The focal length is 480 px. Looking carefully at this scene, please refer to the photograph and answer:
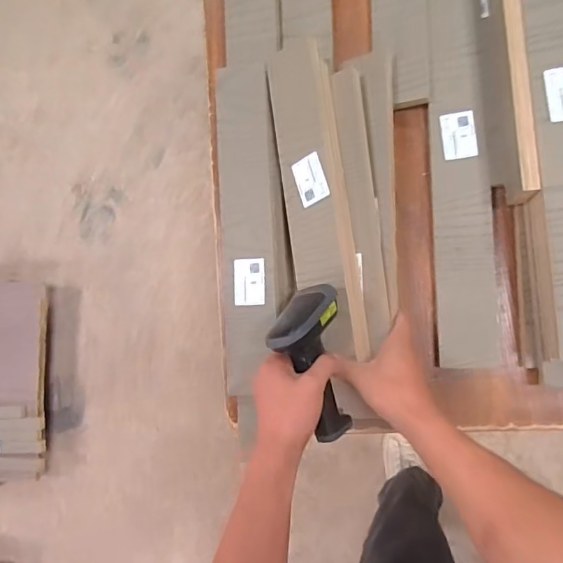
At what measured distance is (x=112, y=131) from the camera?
136.1cm

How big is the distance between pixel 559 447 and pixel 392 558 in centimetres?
69.3

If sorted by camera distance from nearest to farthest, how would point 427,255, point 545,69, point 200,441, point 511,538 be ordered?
point 511,538 → point 545,69 → point 427,255 → point 200,441

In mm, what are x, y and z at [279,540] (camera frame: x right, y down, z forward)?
(-2, 225, 417)

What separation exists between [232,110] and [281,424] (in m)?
0.41

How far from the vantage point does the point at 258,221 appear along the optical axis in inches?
24.99

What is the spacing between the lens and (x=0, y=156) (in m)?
1.42

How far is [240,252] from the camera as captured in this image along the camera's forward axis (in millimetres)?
636

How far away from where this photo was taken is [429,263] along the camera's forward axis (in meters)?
0.62

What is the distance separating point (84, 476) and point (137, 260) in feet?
2.08

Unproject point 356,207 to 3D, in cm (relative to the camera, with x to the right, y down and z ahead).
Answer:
(9.4, -9.2, 60.0)

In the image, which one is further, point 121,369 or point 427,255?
point 121,369

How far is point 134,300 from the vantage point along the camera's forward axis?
4.433 ft

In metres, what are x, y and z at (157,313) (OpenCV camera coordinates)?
(-0.343, 0.088, 1.327)

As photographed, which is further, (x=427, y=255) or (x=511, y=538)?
(x=427, y=255)

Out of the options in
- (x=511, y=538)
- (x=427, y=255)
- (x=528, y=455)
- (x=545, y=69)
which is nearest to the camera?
(x=511, y=538)

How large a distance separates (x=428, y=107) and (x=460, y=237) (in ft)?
0.57

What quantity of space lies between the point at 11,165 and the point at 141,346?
2.203 feet

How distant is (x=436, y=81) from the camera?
0.62 meters

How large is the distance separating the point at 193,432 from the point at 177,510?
0.21m

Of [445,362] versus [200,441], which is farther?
[200,441]

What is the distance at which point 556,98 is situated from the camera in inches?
20.72

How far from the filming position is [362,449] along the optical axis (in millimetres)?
1195
